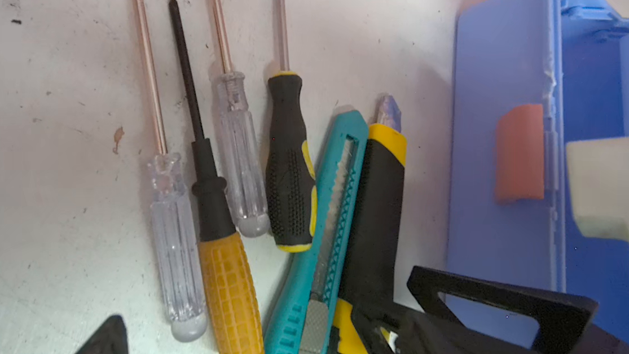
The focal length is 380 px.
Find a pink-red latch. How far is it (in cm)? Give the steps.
Pixel: (518, 154)
Opposite edges: (519, 105), (519, 199)
Span in the image = 199 - 105 = 94 px
True span ≈ 4.8 cm
Distance = focal length * true span / span in the image = 380 * 4.8 / 94 = 19.4 cm
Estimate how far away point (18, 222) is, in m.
0.14
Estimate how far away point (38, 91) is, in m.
0.15
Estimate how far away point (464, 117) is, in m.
0.28
